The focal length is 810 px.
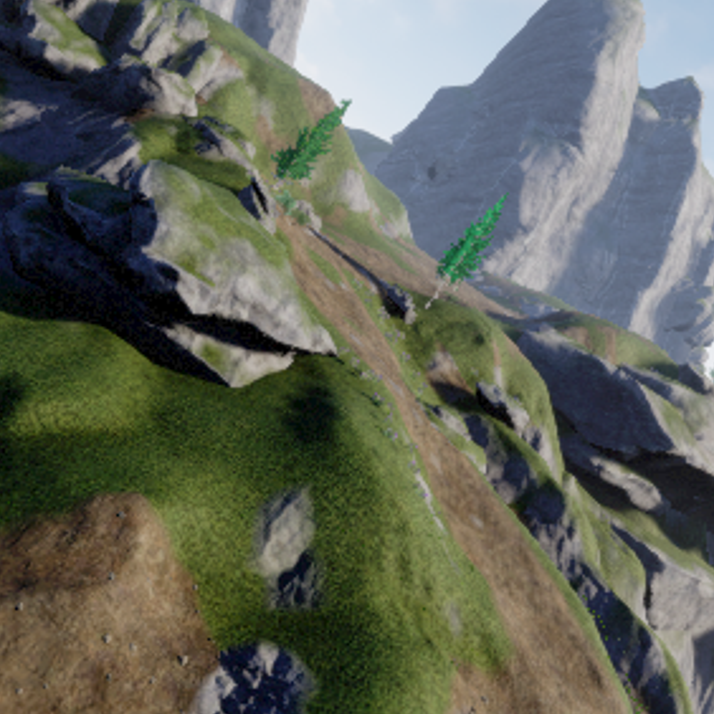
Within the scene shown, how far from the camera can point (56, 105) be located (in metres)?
53.8

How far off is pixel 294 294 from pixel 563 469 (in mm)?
35904

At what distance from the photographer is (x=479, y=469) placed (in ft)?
161

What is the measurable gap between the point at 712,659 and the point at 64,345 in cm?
6871

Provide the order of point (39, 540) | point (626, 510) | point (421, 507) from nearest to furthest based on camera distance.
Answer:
point (39, 540), point (421, 507), point (626, 510)

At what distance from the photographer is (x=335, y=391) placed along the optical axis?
38386 millimetres

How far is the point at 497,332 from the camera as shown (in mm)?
67484

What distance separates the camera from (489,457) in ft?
177

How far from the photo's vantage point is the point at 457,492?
4262cm

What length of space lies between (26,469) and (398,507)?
46.1ft

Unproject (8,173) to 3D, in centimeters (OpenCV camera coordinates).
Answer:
(-2120, -1112, 4611)

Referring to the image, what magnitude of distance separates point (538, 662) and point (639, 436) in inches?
1498

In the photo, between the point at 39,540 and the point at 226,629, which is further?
the point at 226,629

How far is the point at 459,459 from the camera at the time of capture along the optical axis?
45.4m

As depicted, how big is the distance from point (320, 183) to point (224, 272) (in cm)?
4194

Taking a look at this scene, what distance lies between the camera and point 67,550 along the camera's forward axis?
82.4ft

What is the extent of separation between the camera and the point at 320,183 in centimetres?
7480

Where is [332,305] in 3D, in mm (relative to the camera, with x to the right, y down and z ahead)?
(-1684, -3493, 50746)

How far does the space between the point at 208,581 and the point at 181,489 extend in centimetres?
314

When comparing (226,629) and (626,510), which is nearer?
(226,629)

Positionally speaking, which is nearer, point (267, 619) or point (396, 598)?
point (267, 619)

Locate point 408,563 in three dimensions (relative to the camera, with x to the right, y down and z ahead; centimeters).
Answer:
(171, 732, 3227)

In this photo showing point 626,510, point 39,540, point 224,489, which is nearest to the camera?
point 39,540
